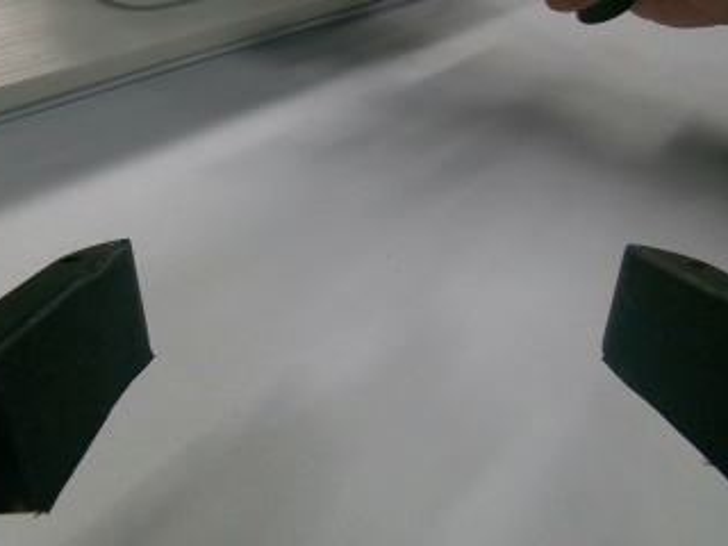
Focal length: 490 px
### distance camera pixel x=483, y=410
14.7 centimetres

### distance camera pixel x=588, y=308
18.2 centimetres

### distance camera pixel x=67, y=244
15.4 centimetres

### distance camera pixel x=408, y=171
20.9 centimetres

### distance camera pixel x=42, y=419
6.3 centimetres

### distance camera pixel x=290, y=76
23.8 centimetres

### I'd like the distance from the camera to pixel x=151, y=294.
14.9 centimetres

